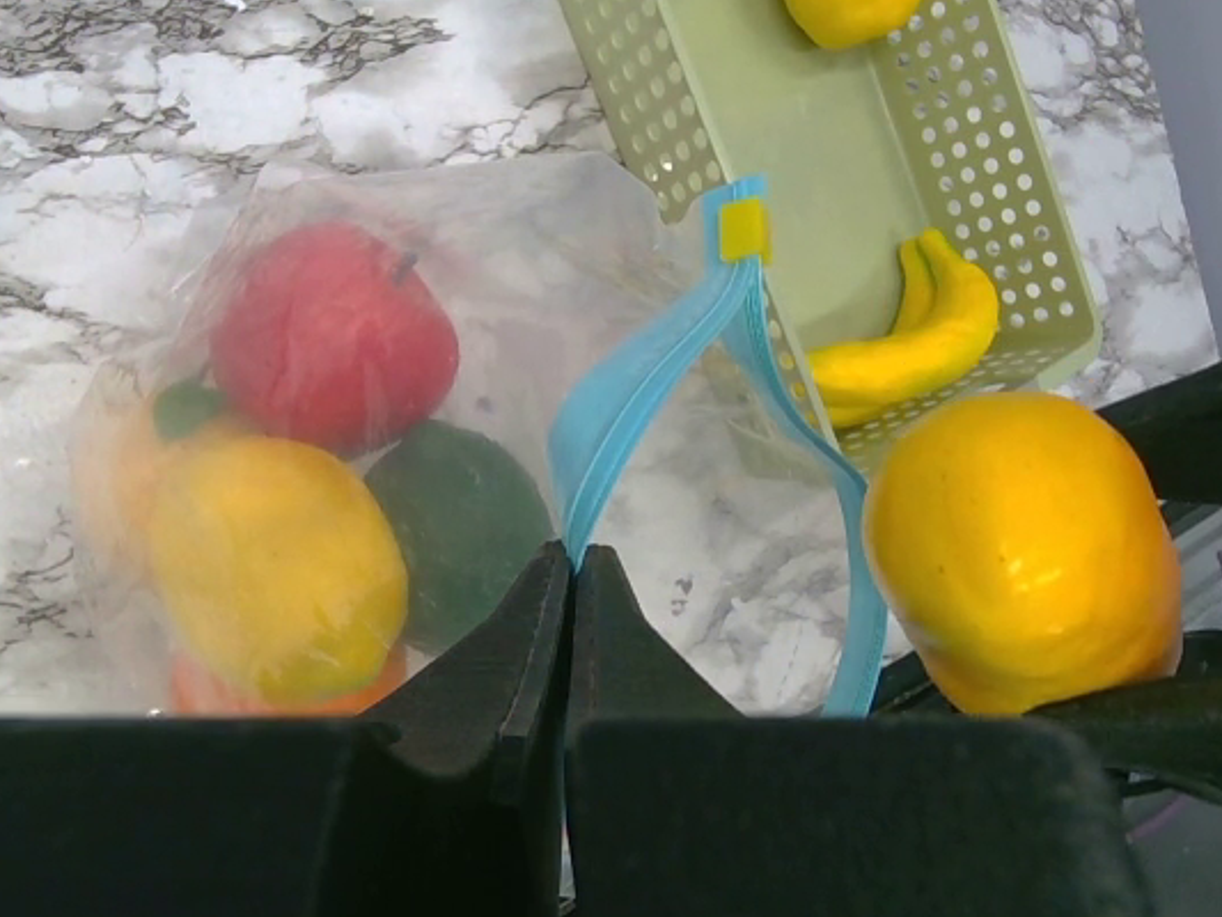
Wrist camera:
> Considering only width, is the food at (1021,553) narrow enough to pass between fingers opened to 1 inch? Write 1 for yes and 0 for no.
0
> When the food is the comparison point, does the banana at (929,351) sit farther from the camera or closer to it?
farther
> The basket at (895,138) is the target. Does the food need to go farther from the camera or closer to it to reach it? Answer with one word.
farther
